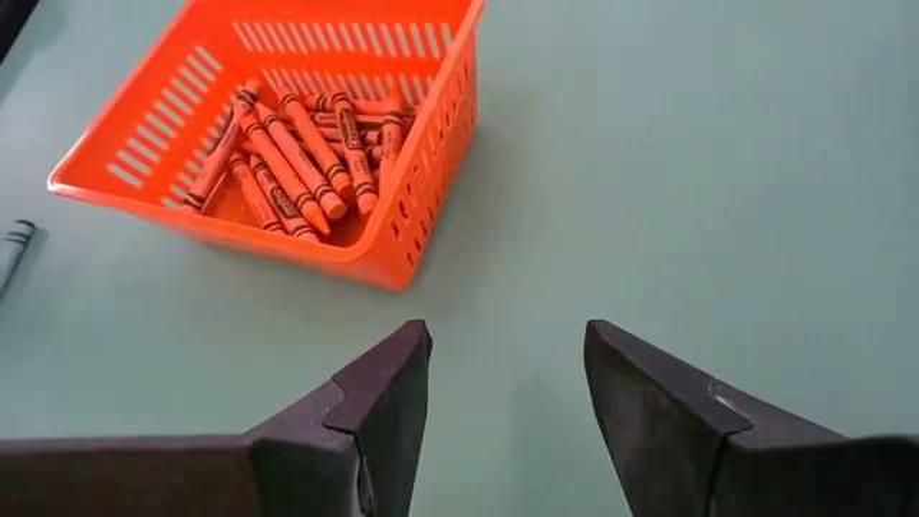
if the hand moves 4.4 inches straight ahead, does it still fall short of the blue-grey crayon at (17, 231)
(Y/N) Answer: Y
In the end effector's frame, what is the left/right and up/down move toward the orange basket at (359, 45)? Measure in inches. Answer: left 2.2 inches and up 3.0 inches
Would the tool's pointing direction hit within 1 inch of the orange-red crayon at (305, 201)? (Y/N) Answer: N
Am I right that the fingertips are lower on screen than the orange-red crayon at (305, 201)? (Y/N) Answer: Y
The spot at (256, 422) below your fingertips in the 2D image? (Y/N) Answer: Y
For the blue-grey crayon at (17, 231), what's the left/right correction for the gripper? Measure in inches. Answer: left 10.4 inches
